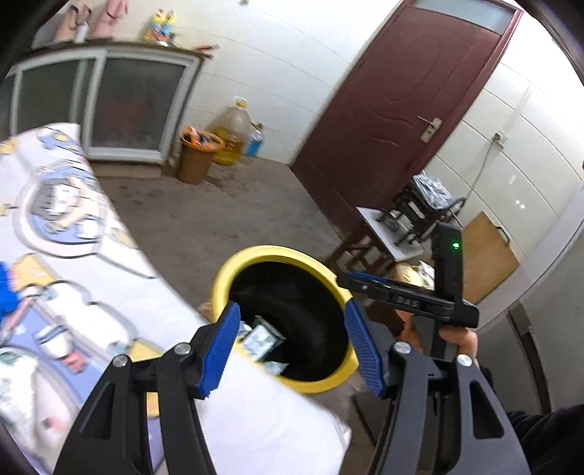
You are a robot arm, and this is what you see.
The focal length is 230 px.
Prompt: does point (398, 377) exceed 30 millimetres in distance from the camera
Response: yes

Prompt: does point (281, 434) exceed 120 millimetres in distance from the camera
Response: yes

Prompt: does point (292, 422) exceed 400 millimetres in distance from the camera
Response: no

Prompt: does point (251, 127) exceed 690 millimetres in distance from the camera
Response: yes

Prompt: does point (282, 396) exceed 300 millimetres in distance from the camera
Response: no

Prompt: does point (392, 94) exceed 2000 millimetres in distance from the camera
Response: no

